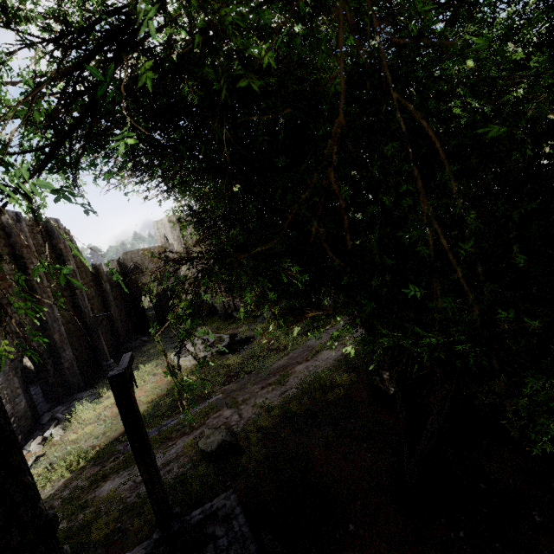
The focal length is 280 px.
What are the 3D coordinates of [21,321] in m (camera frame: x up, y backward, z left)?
(-2.56, -15.91, 14.70)

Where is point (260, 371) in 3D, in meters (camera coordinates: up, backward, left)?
(-5.22, -15.27, 0.93)

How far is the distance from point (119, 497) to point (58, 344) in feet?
41.9

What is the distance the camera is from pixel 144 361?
71.8 feet

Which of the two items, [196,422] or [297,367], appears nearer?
[196,422]

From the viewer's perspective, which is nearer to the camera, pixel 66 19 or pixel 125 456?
pixel 66 19

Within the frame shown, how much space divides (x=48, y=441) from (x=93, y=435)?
294cm

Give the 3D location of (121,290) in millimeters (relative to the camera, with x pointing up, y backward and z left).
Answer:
(-1517, -31328, 17573)

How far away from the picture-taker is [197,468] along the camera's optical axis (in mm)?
9758

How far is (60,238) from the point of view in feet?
69.1

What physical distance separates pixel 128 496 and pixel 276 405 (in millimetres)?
5951

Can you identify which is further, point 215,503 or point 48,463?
point 48,463

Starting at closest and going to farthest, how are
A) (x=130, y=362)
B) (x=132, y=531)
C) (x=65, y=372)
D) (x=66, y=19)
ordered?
(x=66, y=19) → (x=130, y=362) → (x=132, y=531) → (x=65, y=372)

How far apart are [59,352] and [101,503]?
1237 centimetres

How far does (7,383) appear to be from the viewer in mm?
13586

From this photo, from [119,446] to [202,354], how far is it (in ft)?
23.4

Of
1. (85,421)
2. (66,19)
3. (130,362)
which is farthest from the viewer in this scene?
(85,421)

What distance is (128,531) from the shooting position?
8.10 metres

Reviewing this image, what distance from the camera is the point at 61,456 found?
1224 cm

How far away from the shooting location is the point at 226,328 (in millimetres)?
24531

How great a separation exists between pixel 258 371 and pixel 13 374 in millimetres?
12429

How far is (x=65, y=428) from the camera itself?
46.8 feet

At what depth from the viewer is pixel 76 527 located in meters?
8.56
